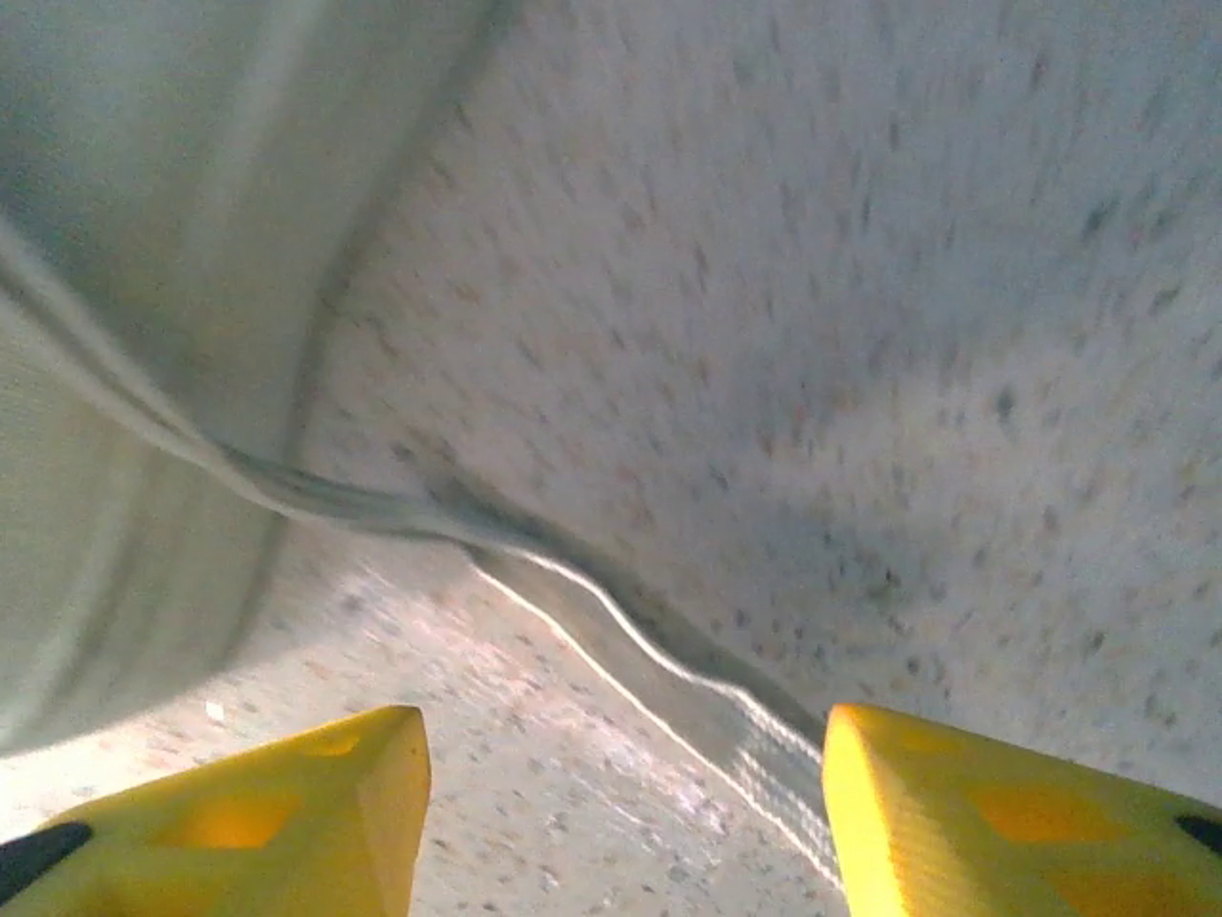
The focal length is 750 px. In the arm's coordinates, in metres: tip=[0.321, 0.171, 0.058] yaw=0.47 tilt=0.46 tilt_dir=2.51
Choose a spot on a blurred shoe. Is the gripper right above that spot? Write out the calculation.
Blurred shoe: pixel (105, 383)
Where the gripper would land: (679, 638)
Offset right in the image ≈ -0.076 m
Offset up in the image ≈ 0.047 m
Image right, in the arm's axes = (cos(yaw), sin(yaw)) = (cos(0.47), sin(0.47)) = (0.892, 0.453)
Image up, in the arm's axes = (-sin(yaw), cos(yaw)) = (-0.453, 0.892)
Move = offset right · image right + offset up · image up = -0.076 · (0.892, 0.453) + 0.047 · (-0.453, 0.892) = (-0.089, 0.007) m
Goal = tip + move = (0.321, 0.171) + (-0.089, 0.007) = (0.232, 0.178) m
Length of the move = √((-0.089)² + 0.007²) = 0.089 m
Lined up (within 0.02 m)? 0.089 ≥ 0.02, so no
